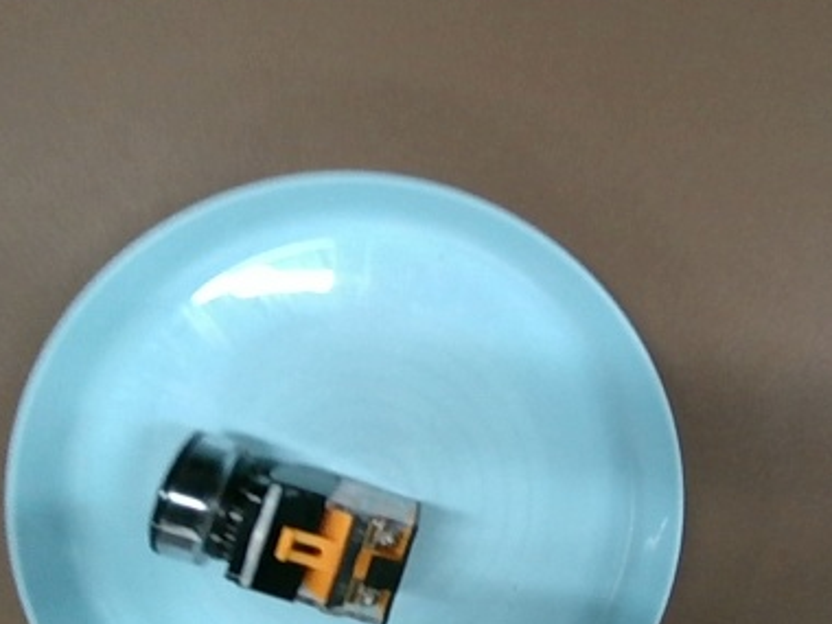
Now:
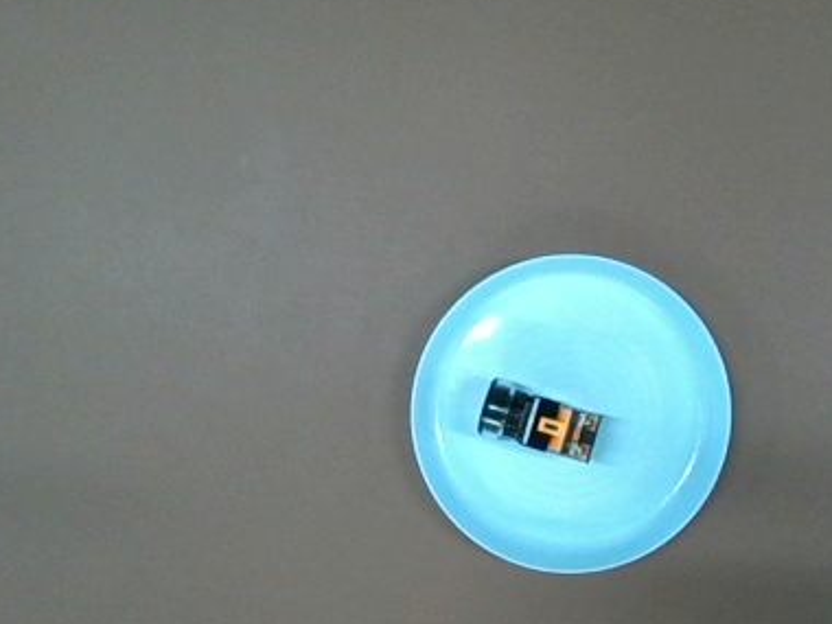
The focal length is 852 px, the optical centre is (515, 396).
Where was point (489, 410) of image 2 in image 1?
[171, 505]
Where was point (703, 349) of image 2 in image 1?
[632, 376]
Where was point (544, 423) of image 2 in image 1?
[290, 542]
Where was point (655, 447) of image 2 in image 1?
[532, 570]
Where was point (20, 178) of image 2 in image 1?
out of view
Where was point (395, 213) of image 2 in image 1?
out of view
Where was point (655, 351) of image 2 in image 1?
[538, 381]
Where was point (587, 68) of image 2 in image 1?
out of view
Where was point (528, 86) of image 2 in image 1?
out of view
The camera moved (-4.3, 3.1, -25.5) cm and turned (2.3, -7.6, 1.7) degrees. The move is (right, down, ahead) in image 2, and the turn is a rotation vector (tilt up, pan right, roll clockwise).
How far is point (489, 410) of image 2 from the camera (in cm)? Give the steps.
Match in image 1: (171, 505)
Lens distortion: small
Corrected for the turn = (171, 505) rotated by (-2.3, 7.6, -1.7) degrees = (299, 543)
Shift in x = 299 - 489 = -190 px
Pixels from centre = 299 - 515 = -216 px
Depth = (focal length · move right - pixels from centre · move ahead) / shift = (852 · (-4.3) - (-216) · (-25.5)) / (-190) = (-3663.6 - 5508) / (-190) = -9171.6 / (-190) = 48.3 cm
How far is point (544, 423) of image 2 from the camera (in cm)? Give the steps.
Match in image 1: (290, 542)
Lens distortion: small
Corrected for the turn = (290, 542) rotated by (-2.3, 7.6, -1.7) degrees = (411, 578)
Shift in y = 578 - 423 = 155 px
Pixels from centre = 578 - 396 = 182 px
Depth = (focal length · move down - pixels from centre · move ahead) / shift = (852 · 3.1 - 182 · (-25.5)) / 155 = (2641.2 - (-4641)) / 155 = 7282.2 / 155 = 47.0 cm
